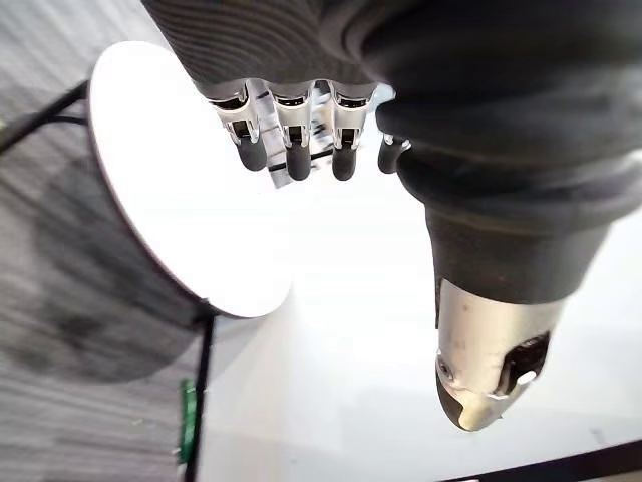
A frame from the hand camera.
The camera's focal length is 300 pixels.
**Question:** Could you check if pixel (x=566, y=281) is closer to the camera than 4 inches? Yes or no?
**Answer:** yes

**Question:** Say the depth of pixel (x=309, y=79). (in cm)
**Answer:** roughly 9.3 centimeters

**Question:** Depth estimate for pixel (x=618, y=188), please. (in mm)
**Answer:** roughly 56 millimeters

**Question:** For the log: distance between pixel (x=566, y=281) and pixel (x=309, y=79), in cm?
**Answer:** roughly 8.7 centimeters

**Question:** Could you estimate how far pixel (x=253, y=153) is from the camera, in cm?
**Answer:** roughly 16.4 centimeters

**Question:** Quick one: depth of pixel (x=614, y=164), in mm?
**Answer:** roughly 55 millimeters

